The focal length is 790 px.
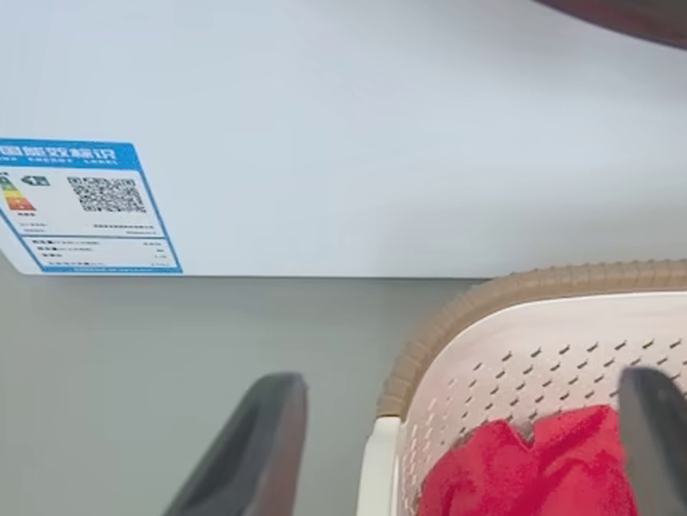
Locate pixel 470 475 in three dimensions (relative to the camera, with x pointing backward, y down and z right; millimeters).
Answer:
(-350, 99, 56)

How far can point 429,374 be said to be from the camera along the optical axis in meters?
0.29

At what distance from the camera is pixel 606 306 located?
30.6cm

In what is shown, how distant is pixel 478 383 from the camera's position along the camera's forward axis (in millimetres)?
329

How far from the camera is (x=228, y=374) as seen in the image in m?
0.41

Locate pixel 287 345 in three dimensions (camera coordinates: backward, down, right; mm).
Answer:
(-424, 46, -30)

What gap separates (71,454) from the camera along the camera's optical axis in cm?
39.5

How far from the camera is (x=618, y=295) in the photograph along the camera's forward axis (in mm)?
302

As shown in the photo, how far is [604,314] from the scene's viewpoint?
1.013ft

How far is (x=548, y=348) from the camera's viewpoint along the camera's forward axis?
321mm

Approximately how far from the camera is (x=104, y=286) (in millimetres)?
439

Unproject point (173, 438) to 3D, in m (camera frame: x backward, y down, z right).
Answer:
(-0.398, 0.089, -0.083)
